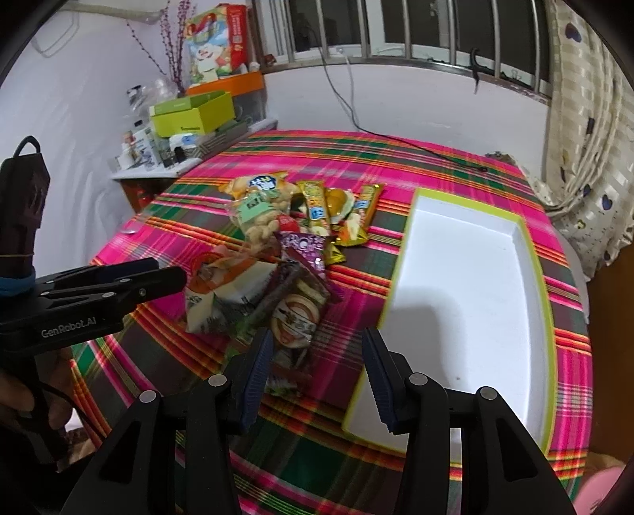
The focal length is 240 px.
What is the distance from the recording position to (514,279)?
20.4 centimetres

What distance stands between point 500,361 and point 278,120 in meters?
1.025

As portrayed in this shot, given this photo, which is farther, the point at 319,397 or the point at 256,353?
the point at 319,397

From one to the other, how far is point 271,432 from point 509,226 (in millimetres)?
345

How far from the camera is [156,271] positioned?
13.5 centimetres

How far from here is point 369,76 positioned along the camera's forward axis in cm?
58.6

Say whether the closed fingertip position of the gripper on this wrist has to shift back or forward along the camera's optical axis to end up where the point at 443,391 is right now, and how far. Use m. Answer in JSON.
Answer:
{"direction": "back", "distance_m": 0.063}

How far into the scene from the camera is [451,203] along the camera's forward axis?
26.2cm

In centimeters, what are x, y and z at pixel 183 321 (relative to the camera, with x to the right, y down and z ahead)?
(-13.5, 5.3, 21.8)

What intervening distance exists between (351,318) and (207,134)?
2.211ft

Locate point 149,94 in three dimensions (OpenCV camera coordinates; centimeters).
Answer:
(-63.6, -66.6, 57.7)

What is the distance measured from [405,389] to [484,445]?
36 millimetres

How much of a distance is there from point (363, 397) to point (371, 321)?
66mm

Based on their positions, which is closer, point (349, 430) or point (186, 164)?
point (349, 430)

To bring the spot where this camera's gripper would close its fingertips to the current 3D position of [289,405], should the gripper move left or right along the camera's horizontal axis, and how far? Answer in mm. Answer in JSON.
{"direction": "left", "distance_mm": 21}

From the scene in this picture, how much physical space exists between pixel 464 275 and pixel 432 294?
0.047 metres

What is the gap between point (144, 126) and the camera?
1.766 feet

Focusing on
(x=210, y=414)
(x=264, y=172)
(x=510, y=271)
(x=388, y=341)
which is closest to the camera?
(x=210, y=414)

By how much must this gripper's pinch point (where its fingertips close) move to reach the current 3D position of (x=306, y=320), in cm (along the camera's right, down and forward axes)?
(-0.8, 0.1, 4.8)

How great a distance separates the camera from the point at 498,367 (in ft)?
0.485

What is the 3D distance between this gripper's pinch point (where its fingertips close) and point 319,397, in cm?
6.6

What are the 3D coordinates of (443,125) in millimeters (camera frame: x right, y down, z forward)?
(399, -451, 589)

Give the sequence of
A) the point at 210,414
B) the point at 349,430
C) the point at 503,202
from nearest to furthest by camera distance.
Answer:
the point at 210,414 < the point at 349,430 < the point at 503,202

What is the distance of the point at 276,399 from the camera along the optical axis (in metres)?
0.163

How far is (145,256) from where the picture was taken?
30.2 cm

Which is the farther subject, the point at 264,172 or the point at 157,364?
the point at 264,172

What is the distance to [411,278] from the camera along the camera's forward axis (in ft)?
0.727
